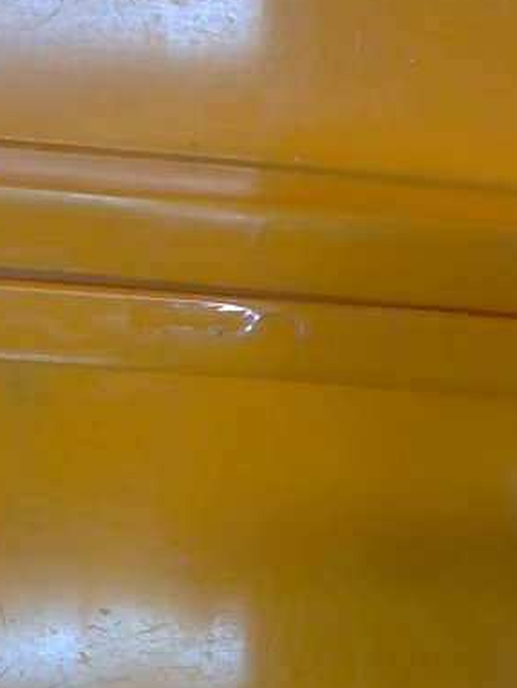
Tell me the distance from the viewpoint to the spot at pixel (x=479, y=242). Answer in metres.
0.121m.
Depth reading at the spot at pixel (x=470, y=307) in metres?
0.124m.
Which one is farther, camera-wise: the spot at pixel (x=510, y=349) or the spot at pixel (x=107, y=674)?
The spot at pixel (x=107, y=674).
closer one? the spot at pixel (x=75, y=132) / the spot at pixel (x=400, y=369)
The spot at pixel (x=400, y=369).
Report the depth value at the spot at pixel (x=253, y=230). Answer in metres.
0.124m.
Please determine how far apart the spot at pixel (x=479, y=242) and the spot at pixel (x=510, y=349) are. Answer in metres.
0.020m.
Based on this photo, what's the distance between the spot at pixel (x=400, y=369) and the spot at pixel (x=75, y=132) in metres?
0.107m.
